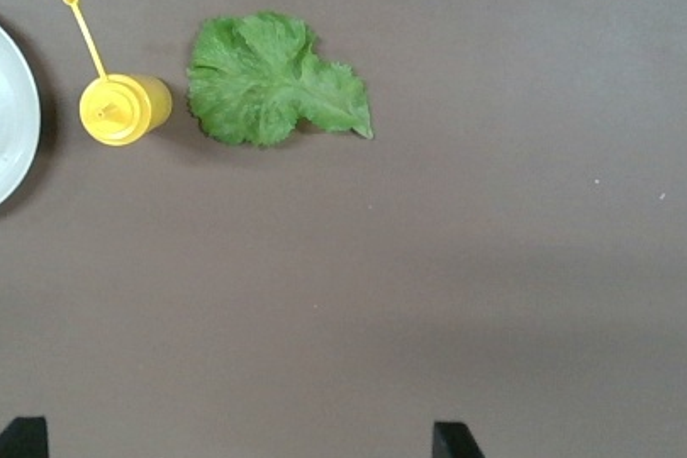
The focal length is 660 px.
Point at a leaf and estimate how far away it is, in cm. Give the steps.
Pixel: (260, 77)
Edge pixels: (191, 83), (353, 72)
Apparent span = sqrt((353 - 191)^2 + (83 - 72)^2) = 162 px
Real span: about 14.1 cm
Distance from the camera = focal length * real span / apparent span = 660 * 14.1 / 162 = 57.4 cm
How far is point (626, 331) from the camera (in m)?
0.62
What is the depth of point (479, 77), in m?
0.58
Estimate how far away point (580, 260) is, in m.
0.61
